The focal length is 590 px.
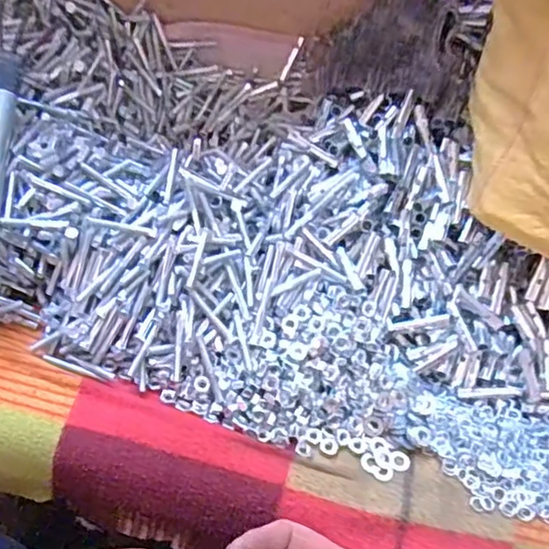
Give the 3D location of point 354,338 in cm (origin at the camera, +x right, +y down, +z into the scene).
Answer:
(6.3, 5.5, 48.8)

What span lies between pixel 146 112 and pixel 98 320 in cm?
26.7

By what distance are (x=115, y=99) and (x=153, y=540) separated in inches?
17.53

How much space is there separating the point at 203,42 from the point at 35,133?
0.239 m

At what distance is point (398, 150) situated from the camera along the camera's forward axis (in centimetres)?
55.7

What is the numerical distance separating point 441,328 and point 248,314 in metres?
0.163

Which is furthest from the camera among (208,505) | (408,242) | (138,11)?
(138,11)

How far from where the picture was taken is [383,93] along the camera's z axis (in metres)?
0.583

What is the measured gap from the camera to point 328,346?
0.481 metres

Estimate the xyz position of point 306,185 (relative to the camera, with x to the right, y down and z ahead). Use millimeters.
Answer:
(25, -74, 546)

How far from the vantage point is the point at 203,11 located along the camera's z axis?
685 millimetres

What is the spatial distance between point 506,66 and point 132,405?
38.0 centimetres

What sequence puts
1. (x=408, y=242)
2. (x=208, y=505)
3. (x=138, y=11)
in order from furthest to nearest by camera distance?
(x=138, y=11) > (x=408, y=242) > (x=208, y=505)

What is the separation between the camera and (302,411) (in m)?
0.472

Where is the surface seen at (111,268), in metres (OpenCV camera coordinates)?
(-0.138, -0.004, 0.487)

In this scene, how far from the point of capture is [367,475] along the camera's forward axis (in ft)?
1.517

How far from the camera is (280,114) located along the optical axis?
0.655 meters

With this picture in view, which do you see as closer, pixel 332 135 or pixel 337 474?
pixel 337 474

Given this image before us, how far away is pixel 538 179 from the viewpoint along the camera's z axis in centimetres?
48.4

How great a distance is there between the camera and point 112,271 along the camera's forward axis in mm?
486

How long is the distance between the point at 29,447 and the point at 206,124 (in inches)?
15.53

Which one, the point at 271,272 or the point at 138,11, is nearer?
the point at 271,272

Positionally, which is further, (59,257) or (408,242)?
(408,242)
